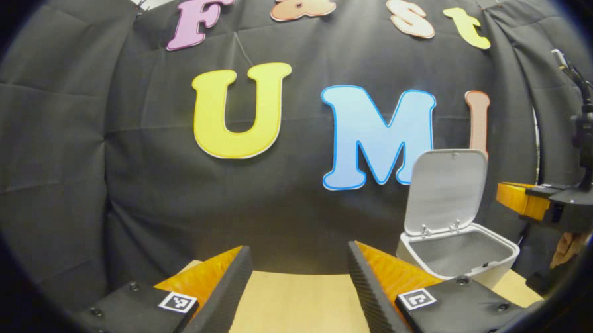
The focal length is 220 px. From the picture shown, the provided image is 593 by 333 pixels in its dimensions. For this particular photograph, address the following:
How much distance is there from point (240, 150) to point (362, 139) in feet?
1.26

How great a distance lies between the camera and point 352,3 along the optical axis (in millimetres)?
601

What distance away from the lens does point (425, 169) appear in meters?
0.39

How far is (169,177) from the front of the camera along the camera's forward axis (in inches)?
26.93

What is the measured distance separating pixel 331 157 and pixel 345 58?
0.39 m

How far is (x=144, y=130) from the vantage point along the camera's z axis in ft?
2.25

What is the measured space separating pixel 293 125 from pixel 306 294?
629 millimetres

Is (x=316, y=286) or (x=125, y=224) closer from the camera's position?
(x=316, y=286)

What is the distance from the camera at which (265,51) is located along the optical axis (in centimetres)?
64.0

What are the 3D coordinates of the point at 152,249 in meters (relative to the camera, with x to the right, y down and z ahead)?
(-0.638, 0.433, 0.721)

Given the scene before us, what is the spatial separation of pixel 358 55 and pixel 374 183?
0.49m

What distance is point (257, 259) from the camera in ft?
2.27

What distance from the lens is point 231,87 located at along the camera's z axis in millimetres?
654

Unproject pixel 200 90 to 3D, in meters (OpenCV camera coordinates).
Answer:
(-0.346, -0.304, 0.658)

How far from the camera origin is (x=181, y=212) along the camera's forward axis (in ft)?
2.26

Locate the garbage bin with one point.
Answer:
[460,253]

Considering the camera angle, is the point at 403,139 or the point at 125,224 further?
the point at 125,224
